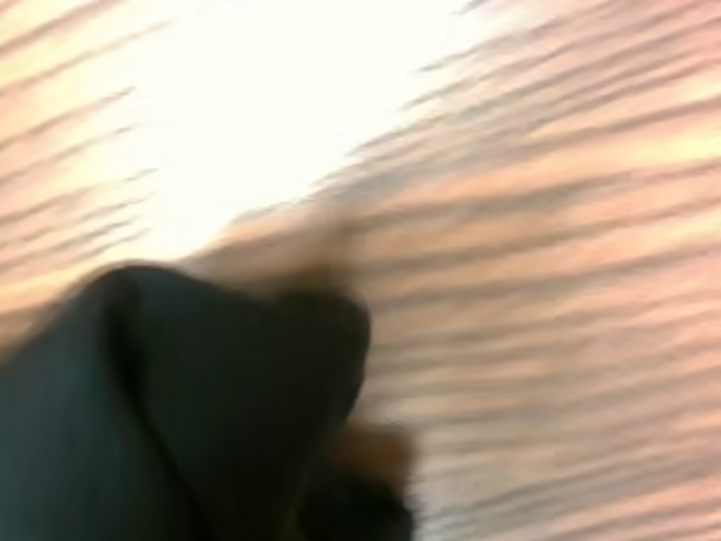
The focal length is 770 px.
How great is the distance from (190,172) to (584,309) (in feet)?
0.289

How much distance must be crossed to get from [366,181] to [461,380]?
0.048 m

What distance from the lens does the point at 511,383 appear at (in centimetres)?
17.1

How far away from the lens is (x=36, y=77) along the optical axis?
0.532 ft

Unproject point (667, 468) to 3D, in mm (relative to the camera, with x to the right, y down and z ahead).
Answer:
(64, 42, 173)

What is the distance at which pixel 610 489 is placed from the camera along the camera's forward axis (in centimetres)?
17.4

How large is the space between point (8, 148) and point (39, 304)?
0.036 m

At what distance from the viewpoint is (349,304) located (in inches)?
6.65

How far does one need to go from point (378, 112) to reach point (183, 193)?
0.147 ft

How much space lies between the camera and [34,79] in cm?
16.2

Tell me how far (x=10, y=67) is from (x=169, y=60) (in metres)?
0.036

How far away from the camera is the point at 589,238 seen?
167mm

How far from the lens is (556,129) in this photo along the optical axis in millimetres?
164

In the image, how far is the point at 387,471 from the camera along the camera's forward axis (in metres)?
0.174

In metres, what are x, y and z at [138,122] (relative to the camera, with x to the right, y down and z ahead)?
(-0.048, -0.032, 0.164)

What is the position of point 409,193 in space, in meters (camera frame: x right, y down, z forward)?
(0.010, -0.016, 0.166)

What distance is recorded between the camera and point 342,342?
0.548 feet

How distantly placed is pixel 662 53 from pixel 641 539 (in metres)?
0.102
